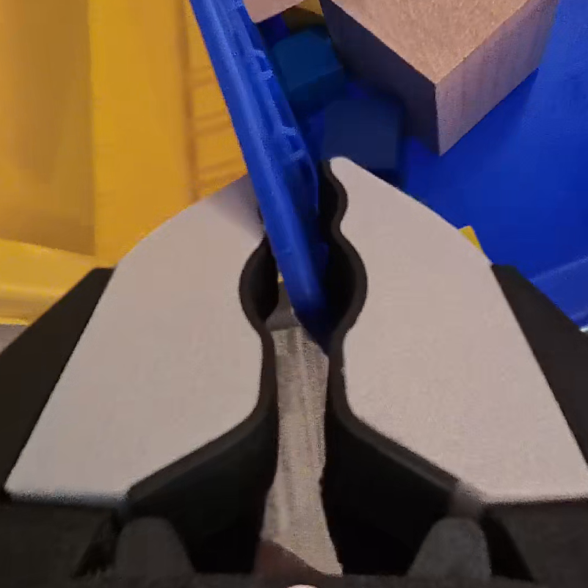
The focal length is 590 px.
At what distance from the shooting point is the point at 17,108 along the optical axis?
227 mm

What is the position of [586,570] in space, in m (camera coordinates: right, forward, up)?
(0.028, 0.060, -0.025)

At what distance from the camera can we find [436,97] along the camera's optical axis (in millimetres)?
159

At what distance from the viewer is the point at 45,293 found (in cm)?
16.6

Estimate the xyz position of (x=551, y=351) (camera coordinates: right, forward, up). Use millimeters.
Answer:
(35, 81, -7)

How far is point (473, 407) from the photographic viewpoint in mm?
74

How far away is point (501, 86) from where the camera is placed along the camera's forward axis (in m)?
0.184

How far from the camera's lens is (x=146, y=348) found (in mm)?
82

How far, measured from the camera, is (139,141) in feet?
0.807

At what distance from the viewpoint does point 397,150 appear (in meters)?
0.179

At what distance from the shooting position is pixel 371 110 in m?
0.181
